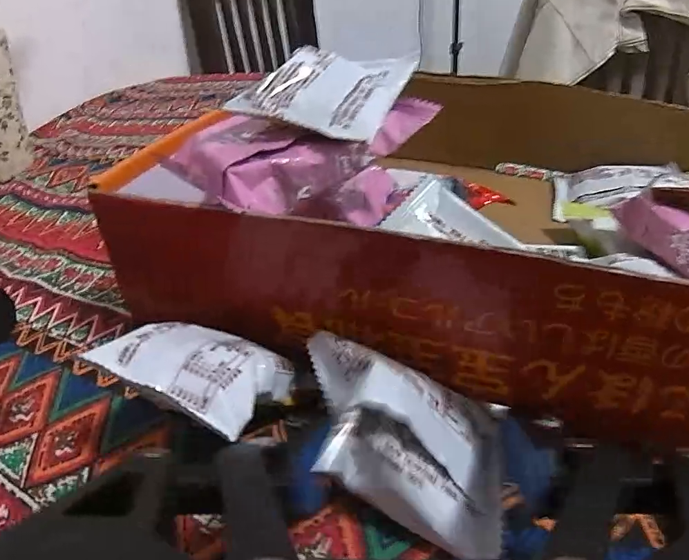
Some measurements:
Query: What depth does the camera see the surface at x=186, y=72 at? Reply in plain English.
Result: In this image, the depth of the surface at x=186, y=72 is roughly 845 millimeters.
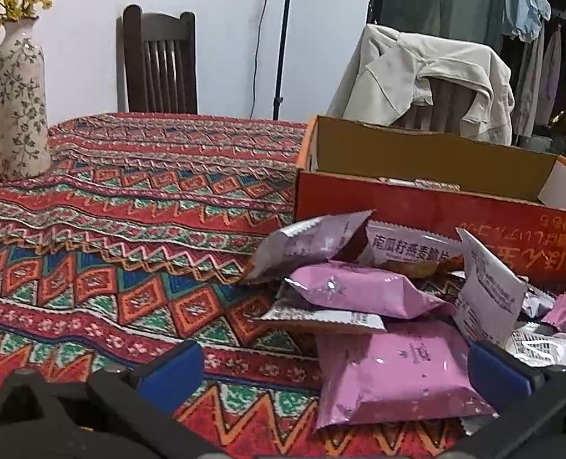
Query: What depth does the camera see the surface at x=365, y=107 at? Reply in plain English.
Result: In this image, the depth of the surface at x=365, y=107 is roughly 1205 millimeters.
